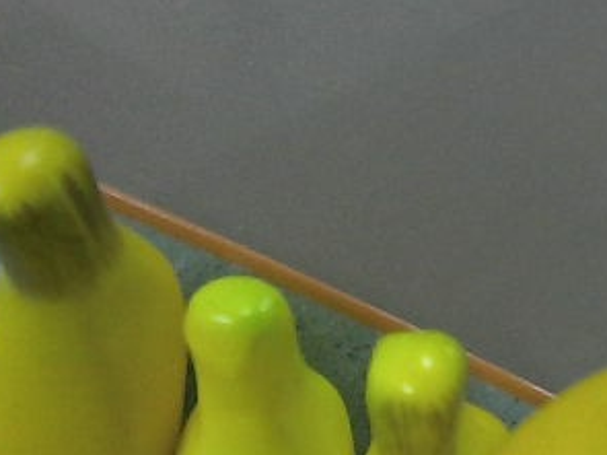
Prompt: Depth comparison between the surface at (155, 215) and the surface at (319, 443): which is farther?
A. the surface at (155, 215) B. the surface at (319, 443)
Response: A

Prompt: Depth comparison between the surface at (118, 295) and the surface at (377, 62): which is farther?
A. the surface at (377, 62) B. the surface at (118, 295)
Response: A

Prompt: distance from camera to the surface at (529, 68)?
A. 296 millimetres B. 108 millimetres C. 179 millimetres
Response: A

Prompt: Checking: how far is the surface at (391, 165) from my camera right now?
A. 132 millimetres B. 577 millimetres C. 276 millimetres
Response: C

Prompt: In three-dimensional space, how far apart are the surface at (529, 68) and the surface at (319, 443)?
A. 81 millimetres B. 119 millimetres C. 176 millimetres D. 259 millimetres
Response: C

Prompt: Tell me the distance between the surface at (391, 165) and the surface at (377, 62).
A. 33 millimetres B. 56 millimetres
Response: A

